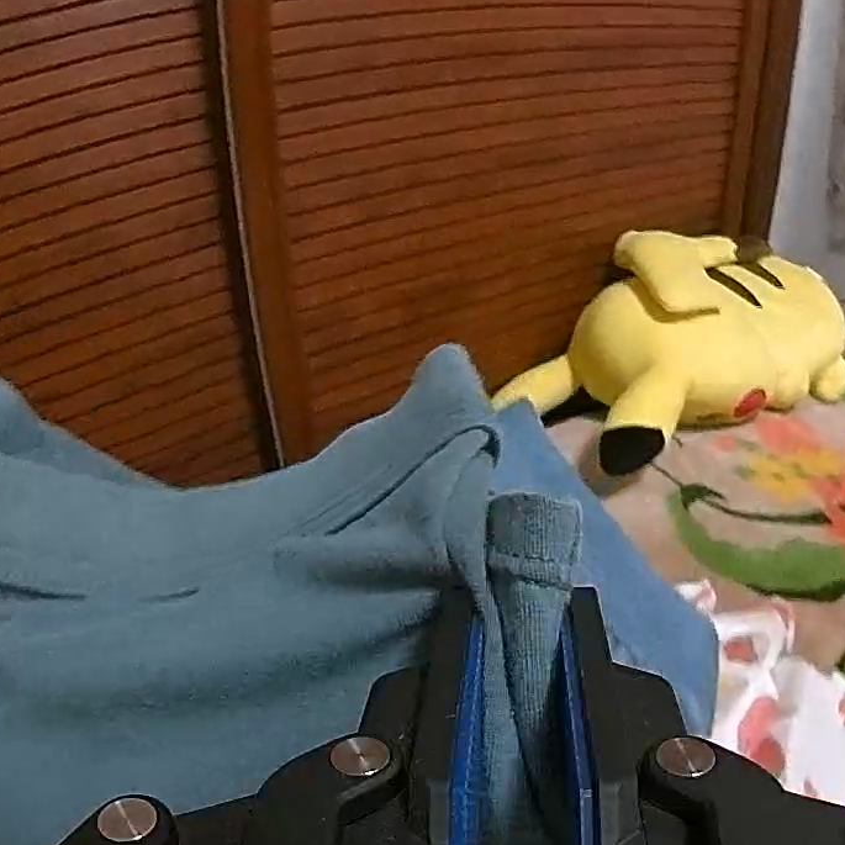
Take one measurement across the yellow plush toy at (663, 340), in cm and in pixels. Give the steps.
Actual size ≈ 23.4 cm
Edges: (624, 234), (695, 428)
Size in pixels = sqrt((695 - 624)^2 + (428 - 234)^2) = 207 px
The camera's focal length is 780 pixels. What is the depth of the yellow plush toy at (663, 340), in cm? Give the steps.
Distance = focal length * actual size / size in pixels = 780 * 23.4 / 207 = 88.2 cm
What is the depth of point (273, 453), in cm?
82.3
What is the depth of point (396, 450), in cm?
15.1
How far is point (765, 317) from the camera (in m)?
0.890
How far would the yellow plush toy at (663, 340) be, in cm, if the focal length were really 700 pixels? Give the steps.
Distance = focal length * actual size / size in pixels = 700 * 23.4 / 207 = 79.1 cm
